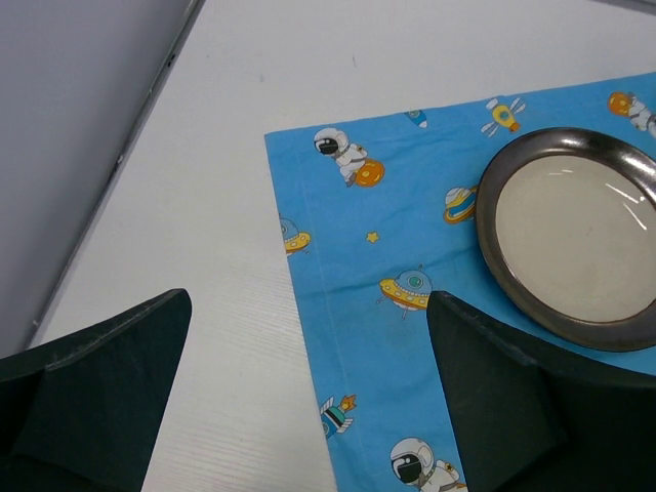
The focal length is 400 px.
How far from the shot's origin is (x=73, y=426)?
0.264ft

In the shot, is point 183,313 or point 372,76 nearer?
point 183,313

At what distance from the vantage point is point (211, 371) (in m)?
0.34

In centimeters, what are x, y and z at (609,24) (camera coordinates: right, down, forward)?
(35.5, -28.3, 49.0)

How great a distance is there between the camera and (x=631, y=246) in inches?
15.44

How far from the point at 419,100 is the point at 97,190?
369 mm

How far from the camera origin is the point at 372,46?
464mm

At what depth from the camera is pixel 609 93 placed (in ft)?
1.49

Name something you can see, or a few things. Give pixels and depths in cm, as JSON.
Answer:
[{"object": "plate", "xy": [574, 231], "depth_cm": 39.4}]

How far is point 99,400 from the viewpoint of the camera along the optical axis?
3.54 inches

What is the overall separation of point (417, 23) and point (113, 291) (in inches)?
17.83

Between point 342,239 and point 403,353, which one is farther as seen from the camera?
point 342,239

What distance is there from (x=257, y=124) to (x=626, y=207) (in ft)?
1.29

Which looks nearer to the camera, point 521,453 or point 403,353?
point 521,453

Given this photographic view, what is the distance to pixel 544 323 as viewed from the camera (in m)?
0.34

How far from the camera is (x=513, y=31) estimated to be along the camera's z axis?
1.575 ft

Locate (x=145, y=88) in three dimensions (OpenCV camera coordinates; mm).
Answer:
(-208, -192, 465)

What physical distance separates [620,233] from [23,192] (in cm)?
56.2
